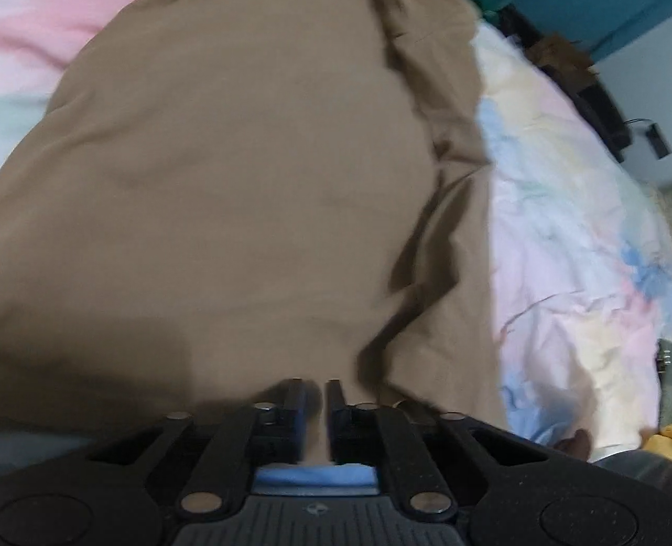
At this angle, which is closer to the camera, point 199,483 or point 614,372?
point 199,483

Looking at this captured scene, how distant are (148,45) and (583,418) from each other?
0.521 m

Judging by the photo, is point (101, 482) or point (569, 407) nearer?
point (101, 482)

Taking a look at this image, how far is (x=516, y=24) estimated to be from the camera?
1510 mm

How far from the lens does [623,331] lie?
534 mm

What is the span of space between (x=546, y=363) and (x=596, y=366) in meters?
0.149

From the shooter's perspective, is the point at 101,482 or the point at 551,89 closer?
the point at 101,482

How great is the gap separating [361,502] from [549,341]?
0.401m

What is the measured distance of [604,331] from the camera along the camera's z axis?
19.02 inches

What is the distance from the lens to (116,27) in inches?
7.20

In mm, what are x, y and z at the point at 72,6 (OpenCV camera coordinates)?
(-176, -189, 175)

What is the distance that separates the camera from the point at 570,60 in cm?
140.2

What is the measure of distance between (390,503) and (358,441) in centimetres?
4.2

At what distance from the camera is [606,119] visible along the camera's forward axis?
1488 mm

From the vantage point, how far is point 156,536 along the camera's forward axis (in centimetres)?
4.6

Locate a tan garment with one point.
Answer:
(220, 203)

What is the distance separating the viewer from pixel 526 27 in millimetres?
1519

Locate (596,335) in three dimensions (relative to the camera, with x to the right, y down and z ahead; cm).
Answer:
(37.1, 8.3, 46.0)

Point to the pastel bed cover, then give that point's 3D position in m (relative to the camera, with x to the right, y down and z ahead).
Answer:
(565,244), at (0.338, -0.047, 0.504)
